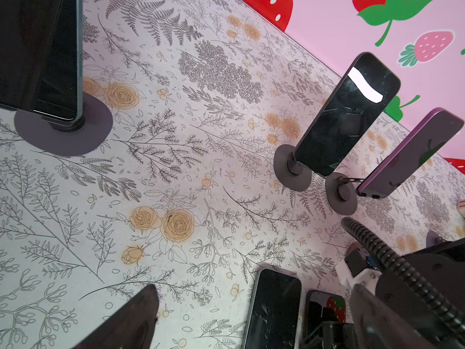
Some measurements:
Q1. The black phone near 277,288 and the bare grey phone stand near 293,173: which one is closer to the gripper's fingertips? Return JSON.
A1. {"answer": "black phone"}

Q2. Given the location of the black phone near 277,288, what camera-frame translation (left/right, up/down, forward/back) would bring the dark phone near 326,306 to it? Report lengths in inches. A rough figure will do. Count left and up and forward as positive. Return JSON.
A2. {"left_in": 3, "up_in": 1, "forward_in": -1}

